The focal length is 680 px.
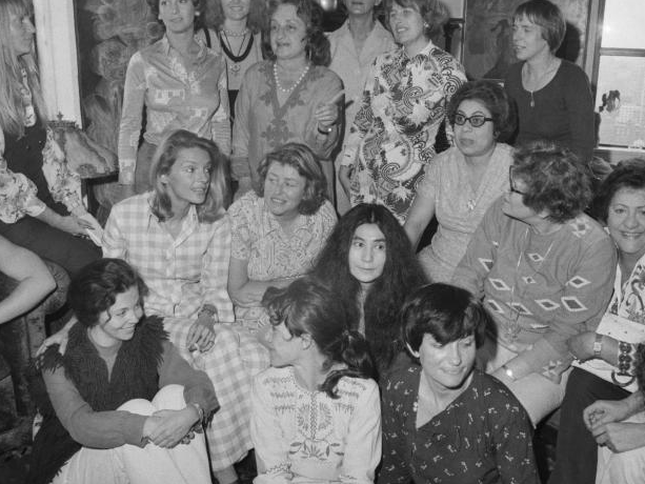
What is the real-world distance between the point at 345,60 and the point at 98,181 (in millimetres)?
1769

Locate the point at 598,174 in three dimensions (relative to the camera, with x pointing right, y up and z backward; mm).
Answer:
(1757, 433, -4297)

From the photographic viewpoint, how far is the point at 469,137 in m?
3.02

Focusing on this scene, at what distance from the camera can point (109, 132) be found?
159 inches

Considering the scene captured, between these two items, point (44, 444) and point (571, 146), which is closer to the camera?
point (44, 444)

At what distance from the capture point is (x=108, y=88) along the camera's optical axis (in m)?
3.98

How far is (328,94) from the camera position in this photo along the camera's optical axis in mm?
3638

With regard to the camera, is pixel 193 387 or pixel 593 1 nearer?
pixel 193 387

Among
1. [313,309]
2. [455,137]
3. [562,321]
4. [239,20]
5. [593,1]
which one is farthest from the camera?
[593,1]

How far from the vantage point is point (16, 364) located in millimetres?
2870

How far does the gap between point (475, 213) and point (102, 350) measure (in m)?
1.69

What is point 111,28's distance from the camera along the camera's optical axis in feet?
12.8

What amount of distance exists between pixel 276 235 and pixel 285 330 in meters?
0.96

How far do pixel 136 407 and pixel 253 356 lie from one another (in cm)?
51

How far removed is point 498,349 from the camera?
2.79 metres

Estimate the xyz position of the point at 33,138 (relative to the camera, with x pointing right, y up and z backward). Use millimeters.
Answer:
(-1311, 471, -3122)

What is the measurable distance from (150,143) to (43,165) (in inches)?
22.4

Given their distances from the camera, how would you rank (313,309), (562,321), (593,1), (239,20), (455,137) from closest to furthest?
(313,309) < (562,321) < (455,137) < (239,20) < (593,1)

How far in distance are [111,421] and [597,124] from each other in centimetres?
606

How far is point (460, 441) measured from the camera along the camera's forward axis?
2035 millimetres

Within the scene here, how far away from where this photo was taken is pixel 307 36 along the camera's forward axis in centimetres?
364

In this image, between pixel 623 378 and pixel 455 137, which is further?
pixel 455 137

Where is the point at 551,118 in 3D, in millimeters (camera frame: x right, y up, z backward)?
(1206, 650, -3541)
